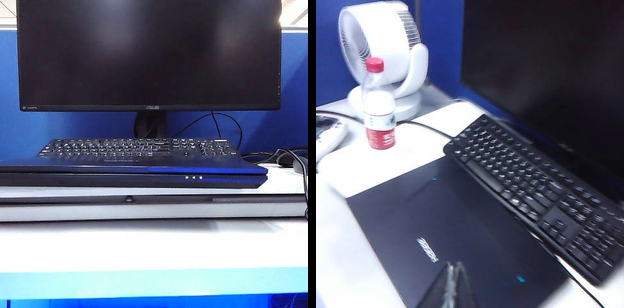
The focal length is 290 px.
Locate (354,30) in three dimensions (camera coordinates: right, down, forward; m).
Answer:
(-0.284, -0.305, 0.733)

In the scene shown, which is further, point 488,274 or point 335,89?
point 335,89

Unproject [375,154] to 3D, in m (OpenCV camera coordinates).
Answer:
(-0.210, 0.001, 0.657)

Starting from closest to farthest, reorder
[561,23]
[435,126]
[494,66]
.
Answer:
1. [561,23]
2. [494,66]
3. [435,126]

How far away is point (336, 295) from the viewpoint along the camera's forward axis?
0.501 m

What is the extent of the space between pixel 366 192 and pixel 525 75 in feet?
1.241

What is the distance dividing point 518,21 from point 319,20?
521 mm

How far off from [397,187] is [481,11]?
379 millimetres

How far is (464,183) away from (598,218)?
0.271 m

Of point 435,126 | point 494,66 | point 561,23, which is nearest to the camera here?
point 561,23

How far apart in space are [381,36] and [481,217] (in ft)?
1.569

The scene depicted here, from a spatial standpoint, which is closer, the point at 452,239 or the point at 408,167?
the point at 452,239

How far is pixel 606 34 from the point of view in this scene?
1.349 ft

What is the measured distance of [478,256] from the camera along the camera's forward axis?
1.610ft

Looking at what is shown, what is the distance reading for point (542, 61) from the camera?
0.508m

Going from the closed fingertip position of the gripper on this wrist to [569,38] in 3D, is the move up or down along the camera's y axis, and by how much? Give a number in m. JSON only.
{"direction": "up", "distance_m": 0.218}

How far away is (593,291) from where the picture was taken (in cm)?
49.2

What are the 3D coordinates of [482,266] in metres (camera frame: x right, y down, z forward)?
(0.021, 0.184, 0.479)

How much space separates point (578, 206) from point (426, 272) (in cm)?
31.0

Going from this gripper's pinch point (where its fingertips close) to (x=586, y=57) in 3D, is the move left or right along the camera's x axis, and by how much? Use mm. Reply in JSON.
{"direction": "right", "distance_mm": 186}

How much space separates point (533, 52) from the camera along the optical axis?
513 mm

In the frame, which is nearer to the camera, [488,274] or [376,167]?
[488,274]

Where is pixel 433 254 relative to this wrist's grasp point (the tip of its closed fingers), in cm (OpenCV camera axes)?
(-5.4, 12.9, 39.1)

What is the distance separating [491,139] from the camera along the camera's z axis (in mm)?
689

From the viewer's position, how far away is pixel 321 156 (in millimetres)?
692

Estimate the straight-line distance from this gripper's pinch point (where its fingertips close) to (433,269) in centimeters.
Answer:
40.5

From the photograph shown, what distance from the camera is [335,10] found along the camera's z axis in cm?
74.6
